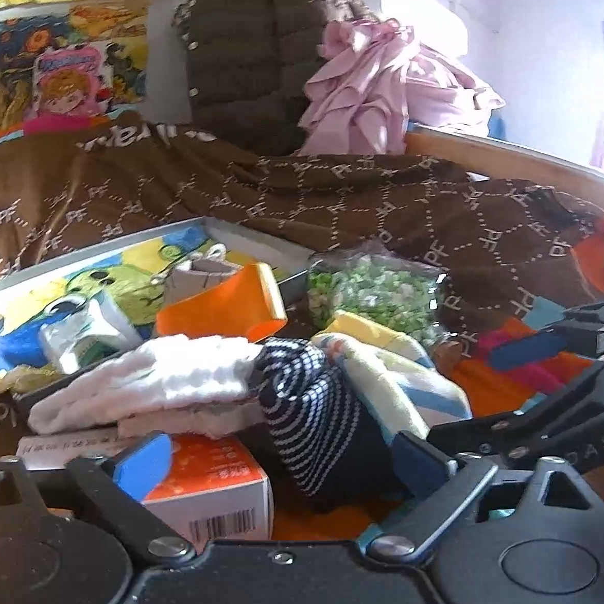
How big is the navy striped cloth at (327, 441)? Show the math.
Physical size ≈ 9.6 cm
Opposite edges: (288, 339), (352, 503)
Size in pixels = sqrt((352 - 288)^2 + (503 - 339)^2) = 176 px
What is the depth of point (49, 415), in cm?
18.3
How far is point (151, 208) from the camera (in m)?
0.589
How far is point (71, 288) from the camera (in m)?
0.423
